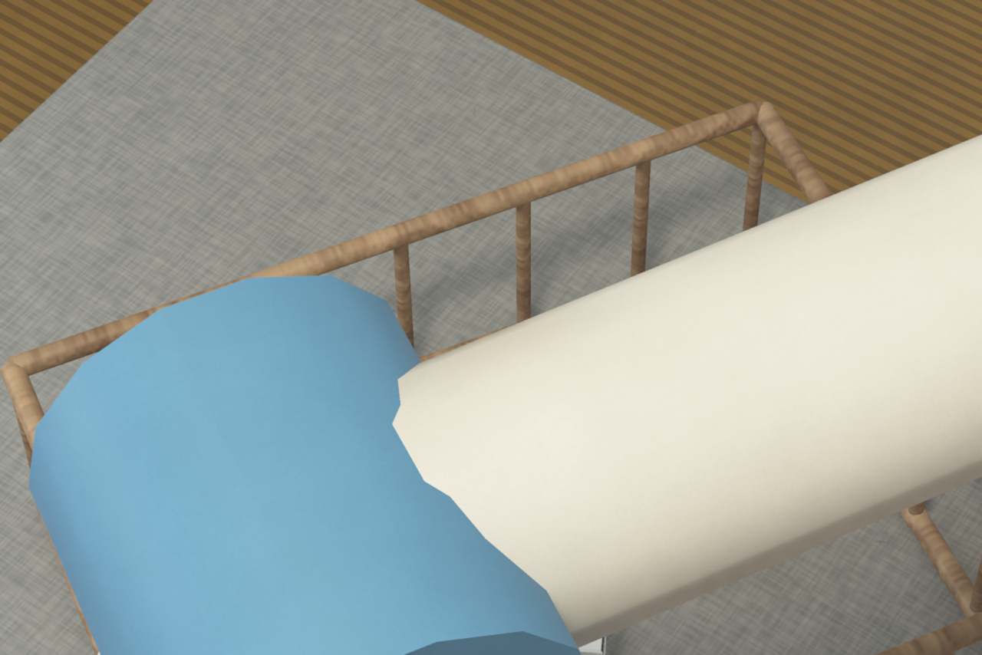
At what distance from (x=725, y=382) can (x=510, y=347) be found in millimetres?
47

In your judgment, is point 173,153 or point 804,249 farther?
point 173,153

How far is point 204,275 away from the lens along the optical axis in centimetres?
113.8

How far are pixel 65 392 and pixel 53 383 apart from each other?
0.53 m

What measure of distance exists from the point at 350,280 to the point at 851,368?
582 mm

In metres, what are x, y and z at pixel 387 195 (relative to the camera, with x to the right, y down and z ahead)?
(-0.044, -0.056, 1.163)

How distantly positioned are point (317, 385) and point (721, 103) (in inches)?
71.91

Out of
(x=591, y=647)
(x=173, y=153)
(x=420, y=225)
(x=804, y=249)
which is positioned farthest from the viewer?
(x=173, y=153)

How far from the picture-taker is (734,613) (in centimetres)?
103.7

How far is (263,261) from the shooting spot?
1142 millimetres

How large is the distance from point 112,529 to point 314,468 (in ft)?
0.15

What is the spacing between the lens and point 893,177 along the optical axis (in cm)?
59.9

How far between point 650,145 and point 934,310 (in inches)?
18.92

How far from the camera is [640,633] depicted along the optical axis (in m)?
1.03

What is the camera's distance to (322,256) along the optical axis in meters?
1.02

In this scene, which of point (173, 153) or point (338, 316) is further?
point (173, 153)

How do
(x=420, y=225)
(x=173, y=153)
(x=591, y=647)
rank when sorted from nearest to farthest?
(x=591, y=647) < (x=420, y=225) < (x=173, y=153)

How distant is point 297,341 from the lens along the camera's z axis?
22.66 inches

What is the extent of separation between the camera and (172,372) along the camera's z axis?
571 mm

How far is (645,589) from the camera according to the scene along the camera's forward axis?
57.7cm

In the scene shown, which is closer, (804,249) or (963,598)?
(804,249)

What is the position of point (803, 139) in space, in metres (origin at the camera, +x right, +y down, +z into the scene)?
(0.268, -0.161, 2.341)

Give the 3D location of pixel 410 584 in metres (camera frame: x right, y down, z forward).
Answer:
(-0.016, 0.051, 0.538)
